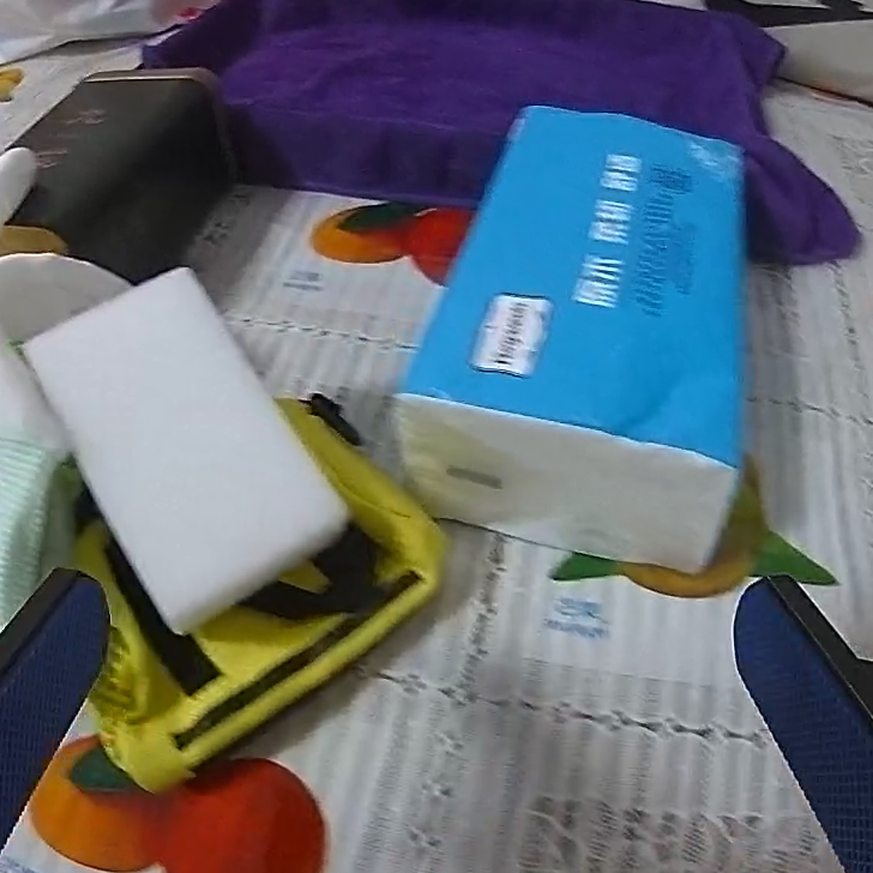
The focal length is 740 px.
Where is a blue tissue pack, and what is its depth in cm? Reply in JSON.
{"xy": [589, 318], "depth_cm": 18.9}
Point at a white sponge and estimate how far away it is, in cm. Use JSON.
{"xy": [193, 438], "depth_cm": 16.7}
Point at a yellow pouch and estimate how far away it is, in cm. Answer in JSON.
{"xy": [313, 630], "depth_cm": 17.6}
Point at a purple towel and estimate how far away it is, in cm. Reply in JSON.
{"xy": [481, 90], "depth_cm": 39.3}
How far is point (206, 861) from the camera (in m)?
0.148
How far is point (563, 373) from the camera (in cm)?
17.9
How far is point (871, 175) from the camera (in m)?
0.343
